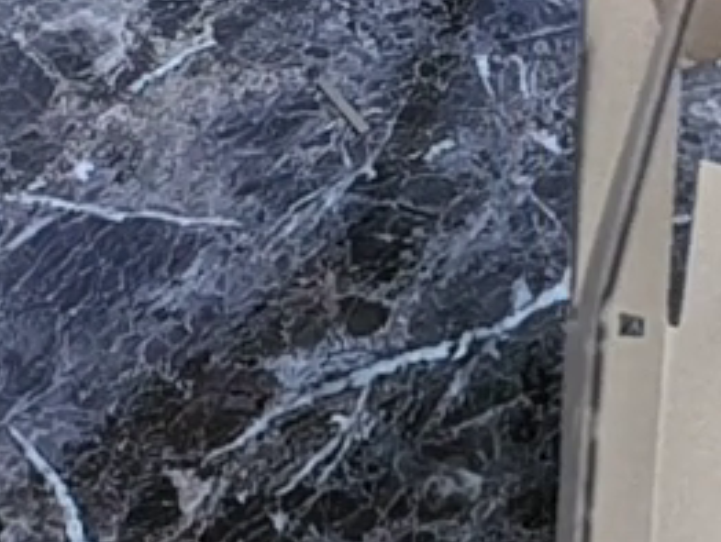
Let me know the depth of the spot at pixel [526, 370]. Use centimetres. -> 32.6 cm
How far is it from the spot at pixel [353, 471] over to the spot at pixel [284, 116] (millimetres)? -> 143 mm
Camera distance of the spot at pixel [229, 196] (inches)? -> 13.5 in
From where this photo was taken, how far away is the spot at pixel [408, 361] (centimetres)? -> 32.1 cm
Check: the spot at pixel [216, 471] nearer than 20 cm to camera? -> No
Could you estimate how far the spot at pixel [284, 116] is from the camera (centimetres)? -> 36.5 cm
